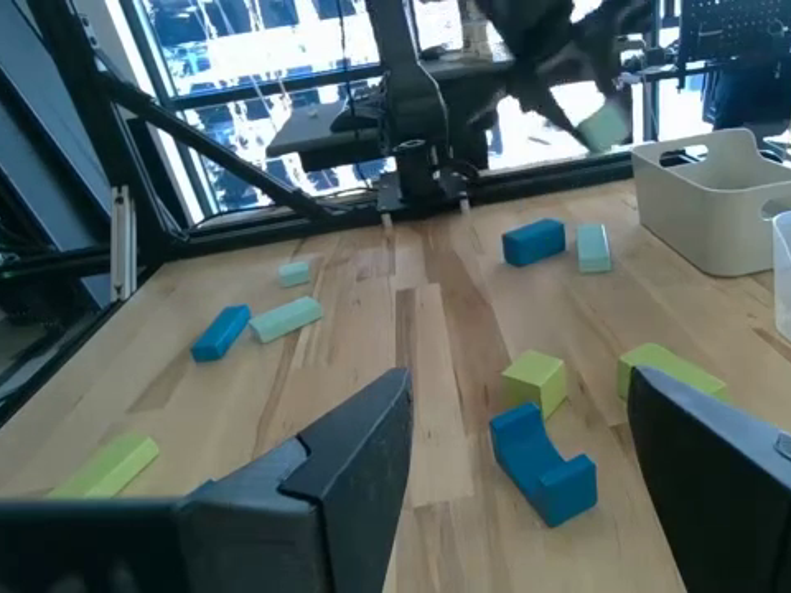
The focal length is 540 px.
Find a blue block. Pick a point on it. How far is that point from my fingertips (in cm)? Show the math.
Where the fingertips would meet: pixel (527, 389), depth ≈ 10.9 cm
Blue block: pixel (541, 466), depth ≈ 28.9 cm
Ahead = object depth - fingertip depth = 28.9 - 10.9 = 18.0 cm
Right of the fingertips ≈ 2.5 cm
Down from the fingertips ≈ 7.3 cm
Total distance = √(ahead² + right² + down²) = √(18.0² + 2.5² + 7.3²) = 19.6 cm
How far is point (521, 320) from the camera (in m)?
0.456
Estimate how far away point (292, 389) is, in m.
0.411
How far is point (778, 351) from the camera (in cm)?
36.9
